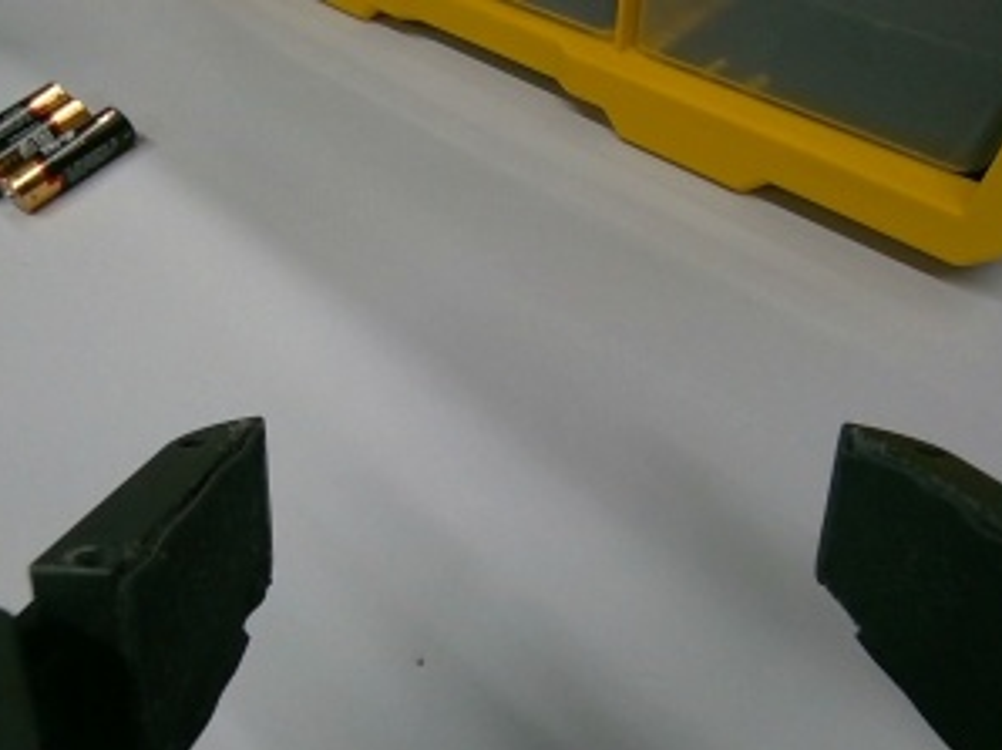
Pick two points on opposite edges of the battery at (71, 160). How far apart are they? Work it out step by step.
Physical span ≈ 4.9 cm
Opposite edges: (13, 202), (125, 122)
Apparent span = sqrt((125 - 13)^2 + (202 - 122)^2) = 138 px
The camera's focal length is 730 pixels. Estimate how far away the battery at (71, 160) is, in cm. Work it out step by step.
Depth = focal length * physical span / apparent span = 730 * 4.9 / 138 = 25.9 cm
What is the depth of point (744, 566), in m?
0.158
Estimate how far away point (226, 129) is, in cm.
27.8
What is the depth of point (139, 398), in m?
0.199
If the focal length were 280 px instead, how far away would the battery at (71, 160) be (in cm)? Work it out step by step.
Depth = focal length * physical span / apparent span = 280 * 4.9 / 138 = 9.9 cm
